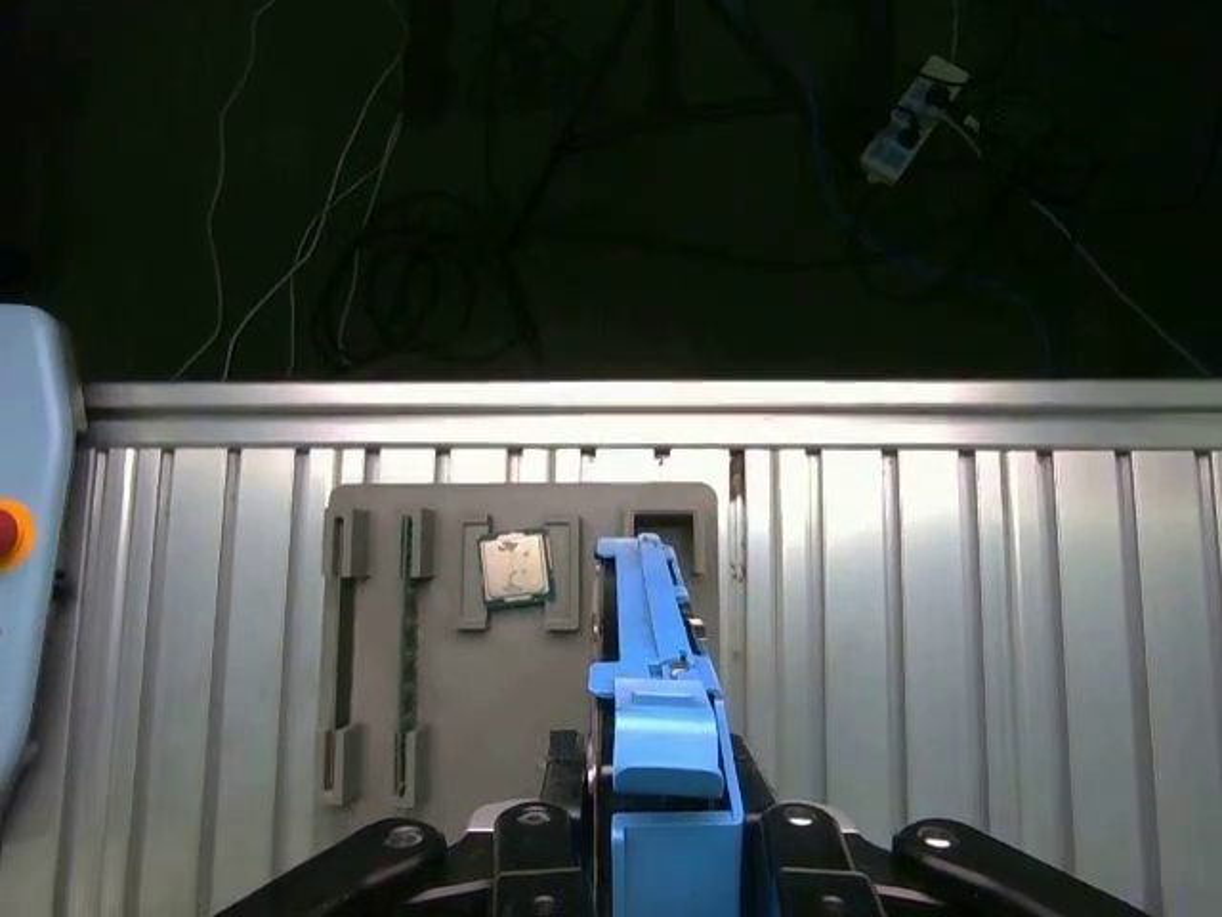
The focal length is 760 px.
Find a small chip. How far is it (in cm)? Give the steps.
Position in the image: (516, 558)
Opposite edges: (512, 532), (519, 602)
Size in the image = √((519 − 512)² + (602 − 532)²) = 70 px
Physical size ≈ 3.6 cm
Depth = focal length × physical size / size in the image = 760 × 3.6 / 70 = 39.1 cm
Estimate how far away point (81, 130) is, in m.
1.379
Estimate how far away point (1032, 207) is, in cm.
122.3
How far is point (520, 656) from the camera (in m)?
0.387
